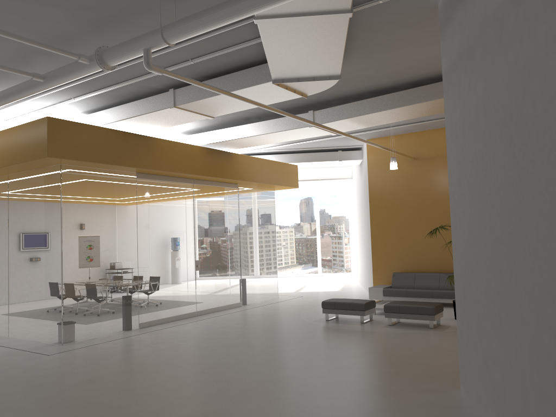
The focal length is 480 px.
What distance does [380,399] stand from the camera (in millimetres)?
5232

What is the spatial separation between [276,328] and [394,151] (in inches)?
204

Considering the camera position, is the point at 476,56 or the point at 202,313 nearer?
the point at 476,56

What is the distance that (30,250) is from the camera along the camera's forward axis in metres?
9.31

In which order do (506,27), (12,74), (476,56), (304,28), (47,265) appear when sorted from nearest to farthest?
(506,27) → (476,56) → (304,28) → (12,74) → (47,265)

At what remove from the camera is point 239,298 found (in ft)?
42.1

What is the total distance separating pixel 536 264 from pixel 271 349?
506 centimetres

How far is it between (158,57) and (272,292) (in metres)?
8.55

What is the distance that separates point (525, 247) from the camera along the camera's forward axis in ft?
11.9

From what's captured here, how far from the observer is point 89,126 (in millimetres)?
8801

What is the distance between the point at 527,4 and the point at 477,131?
1349mm

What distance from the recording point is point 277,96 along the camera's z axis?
790 centimetres

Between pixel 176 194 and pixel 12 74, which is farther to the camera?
pixel 176 194

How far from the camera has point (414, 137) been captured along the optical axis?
42.6 ft

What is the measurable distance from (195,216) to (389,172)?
5499mm

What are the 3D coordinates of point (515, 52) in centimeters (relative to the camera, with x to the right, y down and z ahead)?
(180, -118, 365)

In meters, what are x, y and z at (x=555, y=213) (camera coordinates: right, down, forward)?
(1.82, 0.03, 3.15)

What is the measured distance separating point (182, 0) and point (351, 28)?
2230 mm

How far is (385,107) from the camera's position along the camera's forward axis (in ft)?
29.0

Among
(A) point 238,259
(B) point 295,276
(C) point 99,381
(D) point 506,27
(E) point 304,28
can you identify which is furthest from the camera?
(B) point 295,276

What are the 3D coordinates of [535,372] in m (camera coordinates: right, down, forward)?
(1.89, 1.21, 3.54)

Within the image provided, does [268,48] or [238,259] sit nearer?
[268,48]

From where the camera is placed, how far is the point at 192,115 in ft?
29.3
